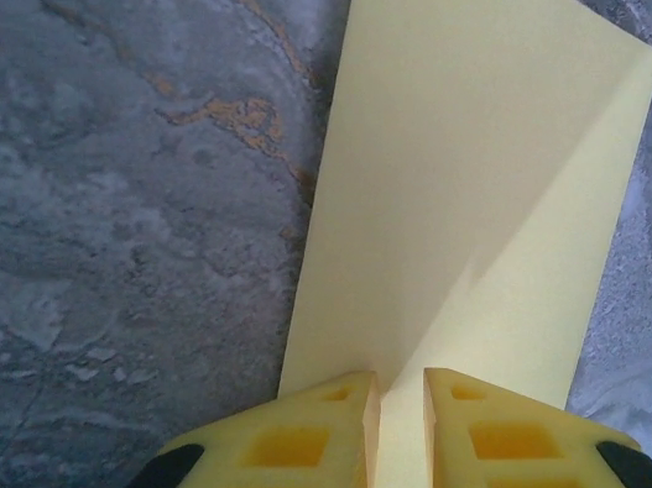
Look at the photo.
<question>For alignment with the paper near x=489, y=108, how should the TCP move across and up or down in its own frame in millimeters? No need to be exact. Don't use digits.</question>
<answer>right: seventeen millimetres, up: fifty millimetres</answer>
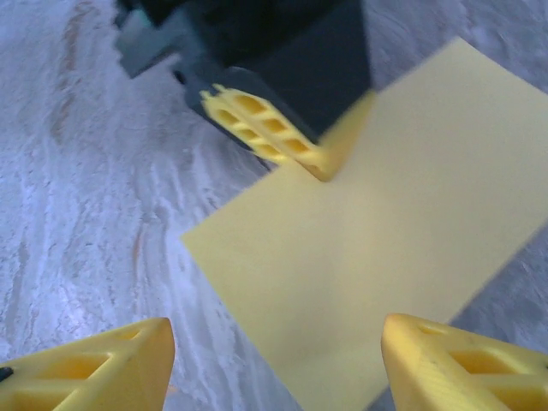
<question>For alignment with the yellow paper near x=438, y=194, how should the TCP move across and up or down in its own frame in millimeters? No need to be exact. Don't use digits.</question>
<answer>right: eighty-two millimetres, up: five millimetres</answer>
